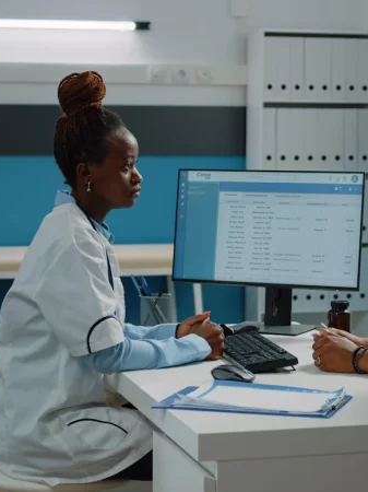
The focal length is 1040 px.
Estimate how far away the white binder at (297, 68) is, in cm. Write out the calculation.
Endpoints: (298, 37), (295, 99)
Actual size: about 27.4 cm
Size in the image = sqrt((298 - 295)^2 + (99 - 37)^2) = 62 px
Depth = focal length * actual size / size in the image = 1040 * 27.4 / 62 = 459.6 cm
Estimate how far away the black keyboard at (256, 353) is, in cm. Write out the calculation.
Endpoints: (225, 335), (297, 363)
Actual size: about 15.7 cm
Size in the image = sqrt((297 - 225)^2 + (363 - 335)^2) = 77 px
Depth = focal length * actual size / size in the image = 1040 * 15.7 / 77 = 212.1 cm
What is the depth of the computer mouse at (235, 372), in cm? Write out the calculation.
Endpoints: (210, 372), (254, 375)
Actual size: about 8.1 cm
Size in the image = sqrt((254 - 210)^2 + (375 - 372)^2) = 44 px
Depth = focal length * actual size / size in the image = 1040 * 8.1 / 44 = 191.5 cm
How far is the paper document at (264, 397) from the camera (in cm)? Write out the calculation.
Endpoints: (174, 393), (346, 403)
Actual size: about 28.4 cm
Size in the image = sqrt((346 - 174)^2 + (403 - 393)^2) = 172 px
Depth = focal length * actual size / size in the image = 1040 * 28.4 / 172 = 171.7 cm
